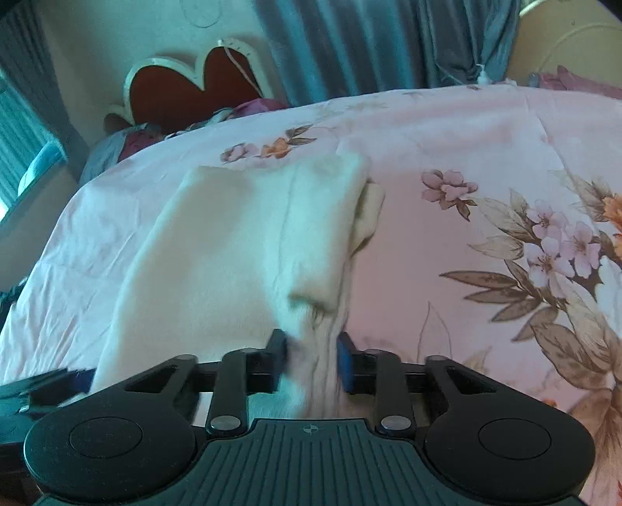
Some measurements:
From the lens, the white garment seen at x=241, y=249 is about 7.3in away.
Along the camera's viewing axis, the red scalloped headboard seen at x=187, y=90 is 54.8in out.
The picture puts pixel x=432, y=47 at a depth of 37.3in.
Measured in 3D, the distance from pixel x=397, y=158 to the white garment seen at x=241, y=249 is 6.5in.
